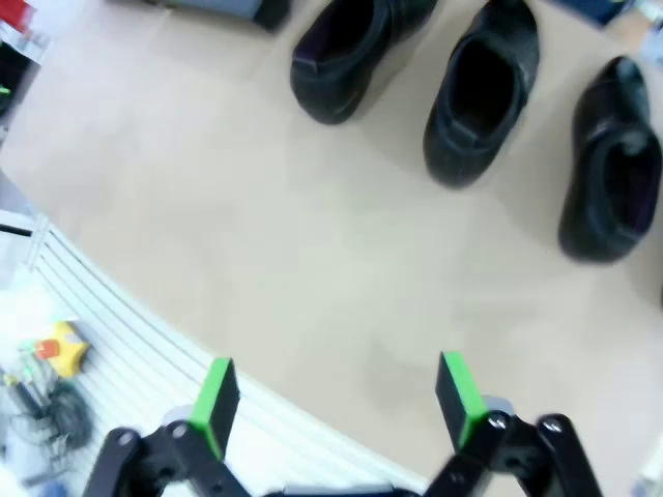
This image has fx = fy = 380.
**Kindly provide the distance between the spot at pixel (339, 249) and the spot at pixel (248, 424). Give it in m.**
0.327 m

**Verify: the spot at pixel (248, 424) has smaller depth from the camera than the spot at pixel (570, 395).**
No

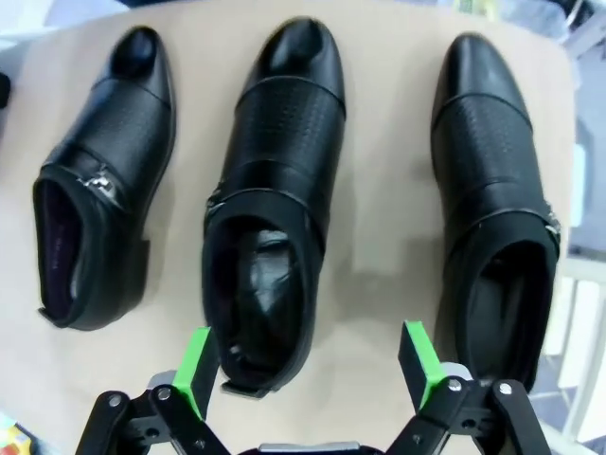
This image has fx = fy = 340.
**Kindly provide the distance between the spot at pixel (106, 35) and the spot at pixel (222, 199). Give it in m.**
0.283 m

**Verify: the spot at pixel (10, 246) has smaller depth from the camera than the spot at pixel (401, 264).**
No

